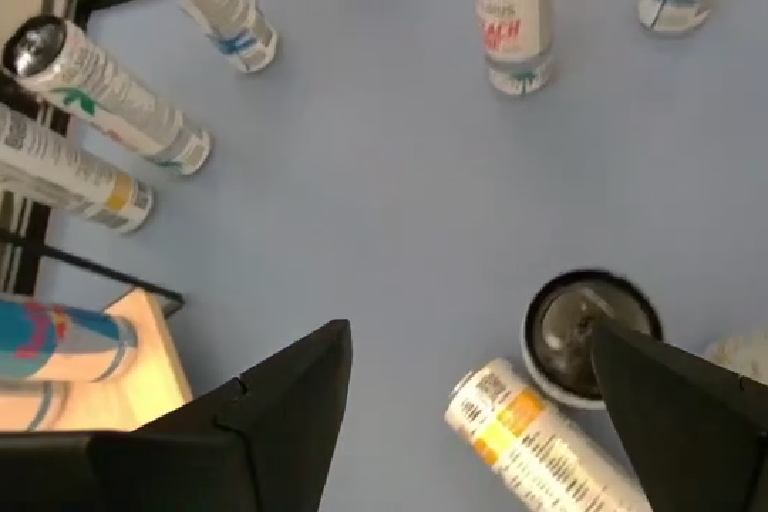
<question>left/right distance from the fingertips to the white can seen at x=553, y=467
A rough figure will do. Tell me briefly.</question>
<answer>Looks like 6 centimetres right.</answer>
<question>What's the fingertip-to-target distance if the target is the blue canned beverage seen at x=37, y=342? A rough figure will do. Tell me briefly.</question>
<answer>32 centimetres, roughly.</answer>
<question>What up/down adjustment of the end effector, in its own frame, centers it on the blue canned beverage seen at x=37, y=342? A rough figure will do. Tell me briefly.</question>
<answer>You'd move 9 centimetres down.</answer>
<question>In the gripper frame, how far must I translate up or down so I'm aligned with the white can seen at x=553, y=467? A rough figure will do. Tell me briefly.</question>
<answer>Go 15 centimetres down.</answer>
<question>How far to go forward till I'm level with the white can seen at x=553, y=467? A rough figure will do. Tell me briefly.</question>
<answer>11 centimetres in the pointing direction.</answer>
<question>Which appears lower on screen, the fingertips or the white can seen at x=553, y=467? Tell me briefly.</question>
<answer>In the picture, the white can seen at x=553, y=467 appears lower than the fingertips.</answer>
